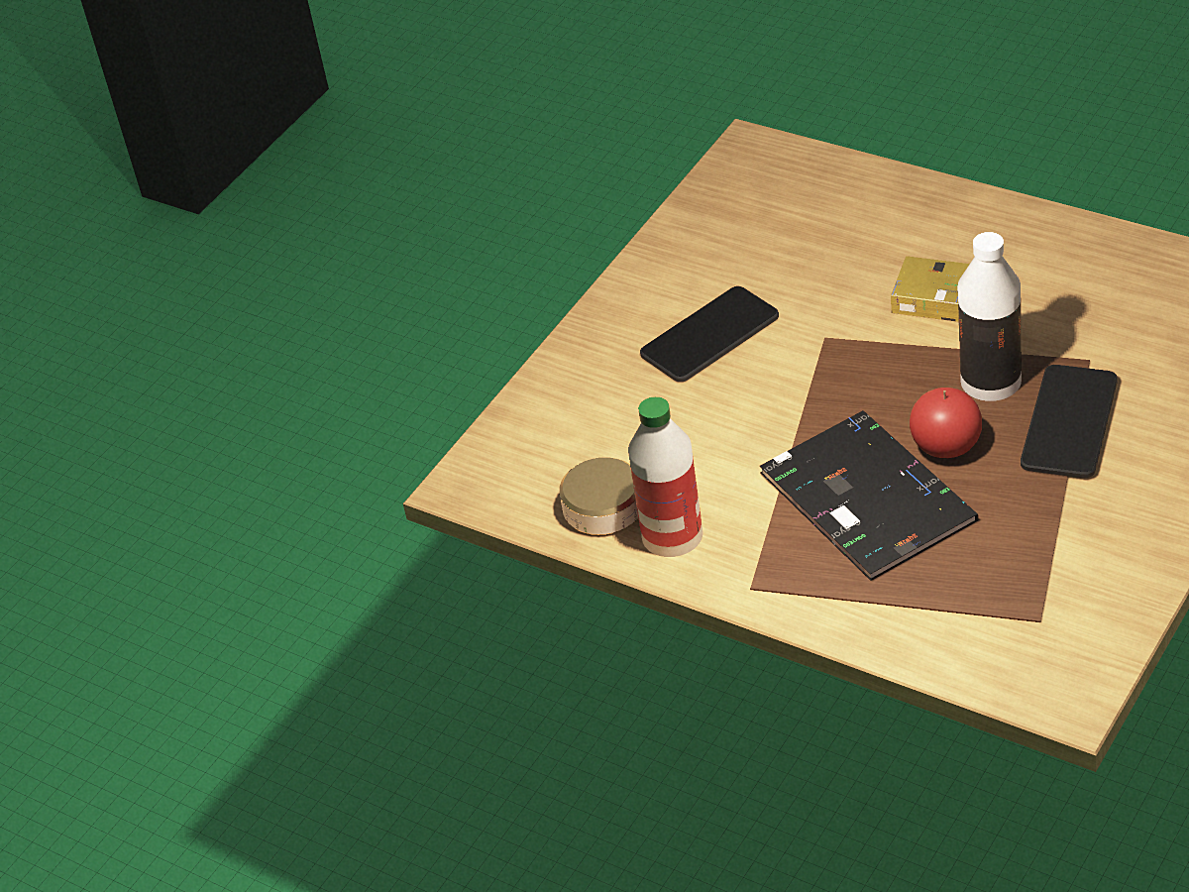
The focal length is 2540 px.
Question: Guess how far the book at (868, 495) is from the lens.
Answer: It's about 256 cm away.

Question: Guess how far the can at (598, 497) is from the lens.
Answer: It's about 257 cm away.

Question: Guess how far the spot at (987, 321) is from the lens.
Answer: It's about 257 cm away.

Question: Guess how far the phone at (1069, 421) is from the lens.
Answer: It's about 260 cm away.

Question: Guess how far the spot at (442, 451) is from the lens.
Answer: It's about 381 cm away.

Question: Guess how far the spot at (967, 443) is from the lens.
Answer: It's about 256 cm away.

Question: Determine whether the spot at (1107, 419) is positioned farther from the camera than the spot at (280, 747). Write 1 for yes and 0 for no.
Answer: 0

